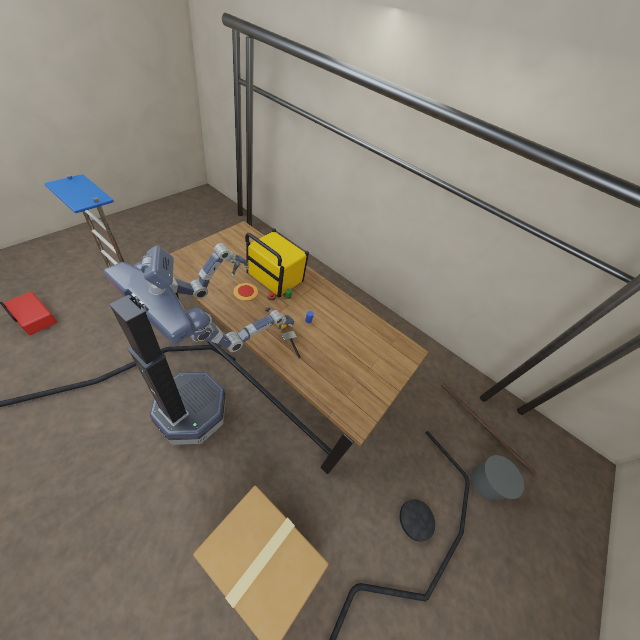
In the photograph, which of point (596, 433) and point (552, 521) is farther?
point (596, 433)

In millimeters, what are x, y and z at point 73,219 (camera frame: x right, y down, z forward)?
(-2838, -1157, 3540)

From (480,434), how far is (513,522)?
2.227 feet

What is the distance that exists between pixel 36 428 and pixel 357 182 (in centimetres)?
333.2

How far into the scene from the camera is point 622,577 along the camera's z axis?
216.8cm

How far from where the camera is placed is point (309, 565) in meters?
1.70

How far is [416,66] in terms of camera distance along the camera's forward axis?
223.0 cm

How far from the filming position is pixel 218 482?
2.22 m

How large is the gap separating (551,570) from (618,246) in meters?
2.34

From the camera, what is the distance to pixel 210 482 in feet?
7.24

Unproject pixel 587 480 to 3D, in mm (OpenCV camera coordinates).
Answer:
(2371, 1423, 2725)

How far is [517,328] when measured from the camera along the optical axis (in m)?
2.78

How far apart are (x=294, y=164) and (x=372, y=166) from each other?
1002 millimetres

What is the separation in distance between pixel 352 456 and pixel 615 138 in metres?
2.71

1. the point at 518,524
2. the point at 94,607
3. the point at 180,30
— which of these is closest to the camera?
the point at 94,607

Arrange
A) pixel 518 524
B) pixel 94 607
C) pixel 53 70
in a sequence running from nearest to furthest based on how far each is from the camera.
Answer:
1. pixel 94 607
2. pixel 518 524
3. pixel 53 70

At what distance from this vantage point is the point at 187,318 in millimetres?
1360

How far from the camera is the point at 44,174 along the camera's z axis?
10.167 feet

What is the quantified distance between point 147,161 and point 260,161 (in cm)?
141.1

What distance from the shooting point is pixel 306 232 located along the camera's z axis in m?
3.86

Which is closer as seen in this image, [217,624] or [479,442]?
[217,624]

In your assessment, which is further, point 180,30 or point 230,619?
point 180,30

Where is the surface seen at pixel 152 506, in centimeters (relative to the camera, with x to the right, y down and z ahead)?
(-112.3, 125.0, 206.1)
